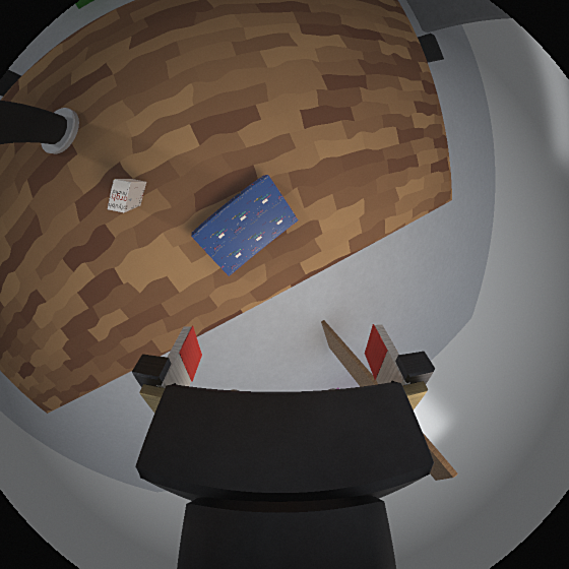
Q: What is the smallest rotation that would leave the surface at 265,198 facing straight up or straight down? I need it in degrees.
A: 0
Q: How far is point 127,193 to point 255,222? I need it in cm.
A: 23
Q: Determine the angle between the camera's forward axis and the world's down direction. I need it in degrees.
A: 34
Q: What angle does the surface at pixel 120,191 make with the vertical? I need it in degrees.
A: 90
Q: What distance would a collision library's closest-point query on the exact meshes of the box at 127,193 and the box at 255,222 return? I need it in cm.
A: 11
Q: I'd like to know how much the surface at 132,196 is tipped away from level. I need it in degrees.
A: 90
